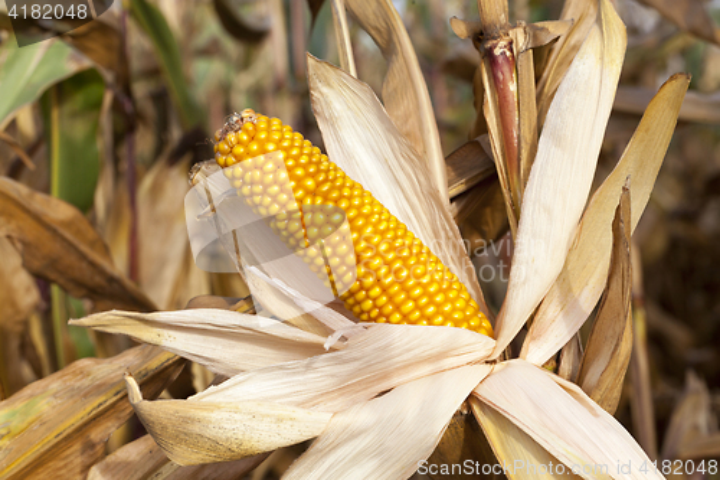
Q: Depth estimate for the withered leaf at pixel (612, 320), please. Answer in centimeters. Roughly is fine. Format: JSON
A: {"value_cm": 30}
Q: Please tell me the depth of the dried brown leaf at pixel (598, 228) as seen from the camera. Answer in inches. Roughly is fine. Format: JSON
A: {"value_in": 12}
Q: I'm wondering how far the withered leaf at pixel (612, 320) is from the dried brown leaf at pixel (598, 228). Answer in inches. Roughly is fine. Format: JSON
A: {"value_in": 2}
